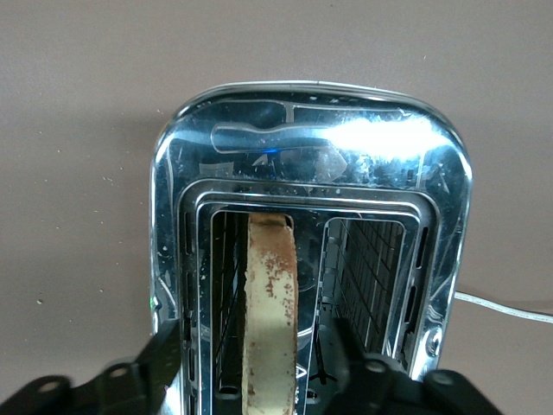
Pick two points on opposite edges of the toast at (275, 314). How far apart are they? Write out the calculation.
Actual size ≈ 1.9 cm
Edges: (246, 313), (297, 315)
Apparent size = √((297 - 246)² + (315 - 313)²) = 51 px
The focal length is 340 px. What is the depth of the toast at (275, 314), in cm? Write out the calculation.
Depth = focal length · actual size / apparent size = 340 · 1.9 / 51 = 12.7 cm
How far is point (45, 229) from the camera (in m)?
0.346
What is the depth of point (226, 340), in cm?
20.5
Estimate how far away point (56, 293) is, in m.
0.368
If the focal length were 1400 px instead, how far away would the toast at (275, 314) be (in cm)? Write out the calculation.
Depth = focal length · actual size / apparent size = 1400 · 1.9 / 51 = 52.2 cm
